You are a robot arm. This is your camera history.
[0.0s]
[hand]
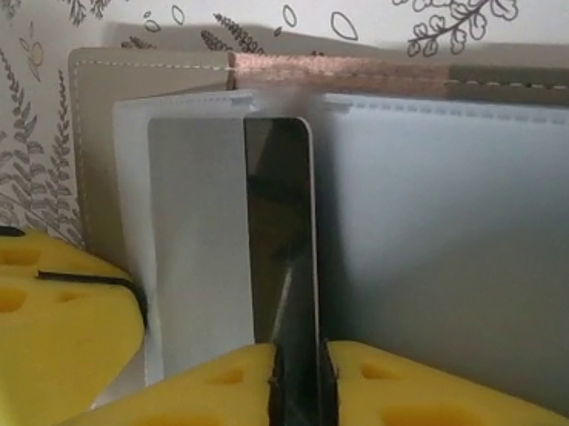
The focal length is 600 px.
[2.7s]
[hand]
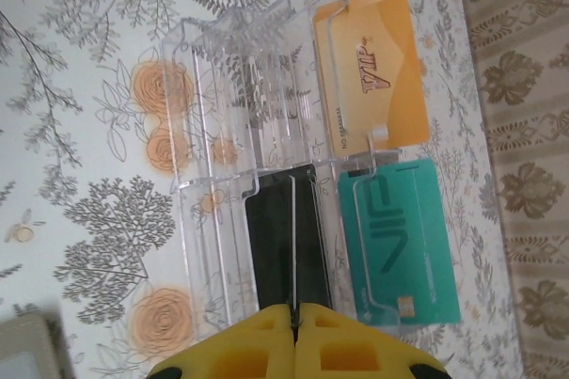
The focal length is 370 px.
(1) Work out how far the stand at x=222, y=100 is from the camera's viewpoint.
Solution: 26.2 cm.
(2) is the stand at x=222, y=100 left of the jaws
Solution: Yes.
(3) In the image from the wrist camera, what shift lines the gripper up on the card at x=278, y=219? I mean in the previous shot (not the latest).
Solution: Left 0.4 cm / up 1.4 cm.
